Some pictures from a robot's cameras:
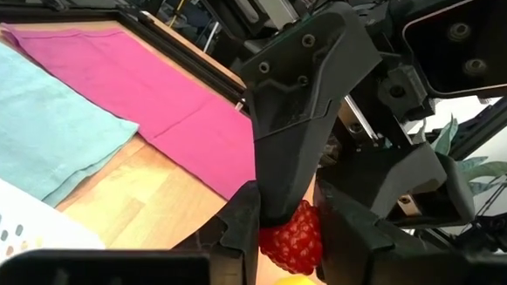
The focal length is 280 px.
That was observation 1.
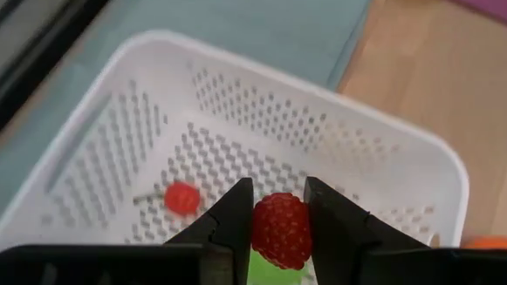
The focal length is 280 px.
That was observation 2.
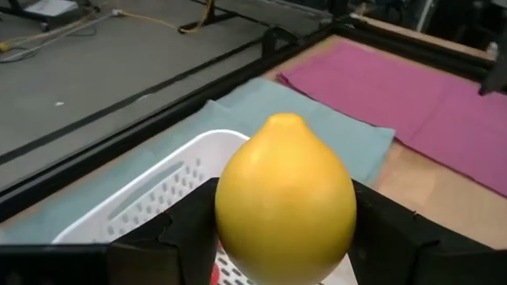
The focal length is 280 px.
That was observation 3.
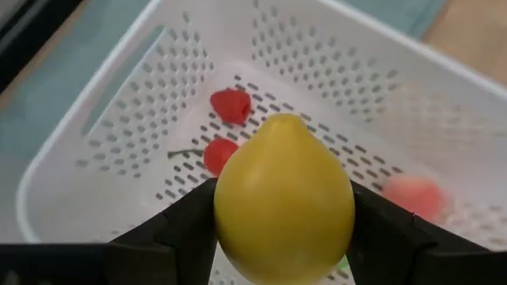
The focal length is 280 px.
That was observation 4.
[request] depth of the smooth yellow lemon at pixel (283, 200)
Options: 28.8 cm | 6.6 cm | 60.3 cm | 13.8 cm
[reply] 6.6 cm
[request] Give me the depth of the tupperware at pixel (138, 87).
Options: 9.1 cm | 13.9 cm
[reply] 13.9 cm
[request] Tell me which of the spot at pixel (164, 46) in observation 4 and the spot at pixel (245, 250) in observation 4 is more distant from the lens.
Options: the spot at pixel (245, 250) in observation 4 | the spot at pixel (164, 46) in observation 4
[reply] the spot at pixel (164, 46) in observation 4
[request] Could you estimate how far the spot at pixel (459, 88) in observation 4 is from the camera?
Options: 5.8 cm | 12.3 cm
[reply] 12.3 cm
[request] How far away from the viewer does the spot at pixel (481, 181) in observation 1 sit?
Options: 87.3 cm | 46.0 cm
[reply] 46.0 cm
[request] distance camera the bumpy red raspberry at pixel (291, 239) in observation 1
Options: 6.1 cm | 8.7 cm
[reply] 8.7 cm
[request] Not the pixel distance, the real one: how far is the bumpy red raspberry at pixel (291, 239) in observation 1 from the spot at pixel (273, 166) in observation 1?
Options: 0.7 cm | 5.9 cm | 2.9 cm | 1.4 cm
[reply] 2.9 cm
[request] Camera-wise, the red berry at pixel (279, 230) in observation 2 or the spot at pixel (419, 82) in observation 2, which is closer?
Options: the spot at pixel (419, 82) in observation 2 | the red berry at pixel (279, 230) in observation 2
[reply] the red berry at pixel (279, 230) in observation 2
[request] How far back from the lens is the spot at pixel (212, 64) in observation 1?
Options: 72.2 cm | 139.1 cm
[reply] 72.2 cm
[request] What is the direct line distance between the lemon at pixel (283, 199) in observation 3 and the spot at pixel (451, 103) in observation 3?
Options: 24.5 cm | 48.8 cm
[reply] 48.8 cm
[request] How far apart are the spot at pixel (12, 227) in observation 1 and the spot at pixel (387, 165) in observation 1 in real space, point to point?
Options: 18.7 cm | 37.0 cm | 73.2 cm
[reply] 18.7 cm
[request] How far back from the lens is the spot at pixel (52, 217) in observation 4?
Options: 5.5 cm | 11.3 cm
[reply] 11.3 cm
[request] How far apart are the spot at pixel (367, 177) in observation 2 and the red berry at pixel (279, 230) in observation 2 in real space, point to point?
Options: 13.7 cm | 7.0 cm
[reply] 13.7 cm
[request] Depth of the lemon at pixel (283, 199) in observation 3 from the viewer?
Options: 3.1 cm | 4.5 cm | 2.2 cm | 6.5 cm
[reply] 6.5 cm
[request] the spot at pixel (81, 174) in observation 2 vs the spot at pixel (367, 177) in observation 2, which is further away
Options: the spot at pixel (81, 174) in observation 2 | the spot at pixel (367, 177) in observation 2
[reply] the spot at pixel (367, 177) in observation 2
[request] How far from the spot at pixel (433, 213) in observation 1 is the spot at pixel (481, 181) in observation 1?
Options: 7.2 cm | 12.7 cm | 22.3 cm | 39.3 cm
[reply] 39.3 cm
